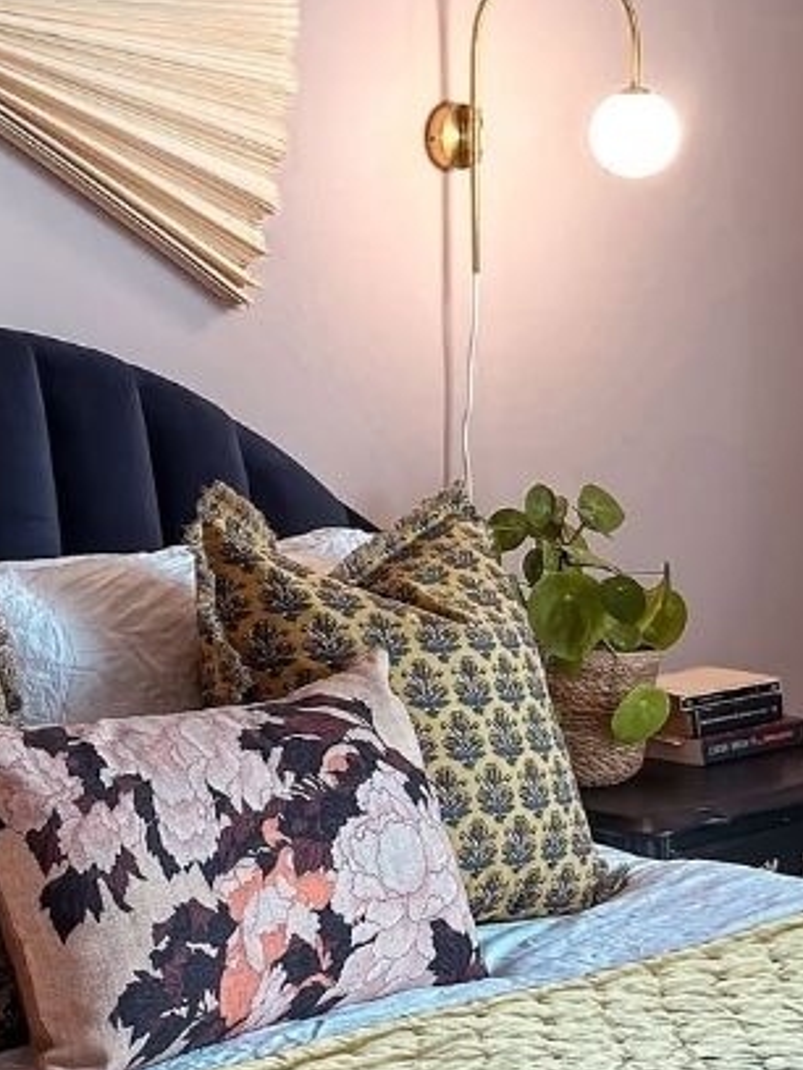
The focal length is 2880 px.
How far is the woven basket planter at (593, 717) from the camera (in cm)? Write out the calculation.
Opposite edges: (603, 650), (603, 788)
Actual span ≈ 16.7 cm
Span in the image = 788 − 650 = 138 px
Distance = focal length × actual span / span in the image = 2880 × 16.7 / 138 = 348.5 cm
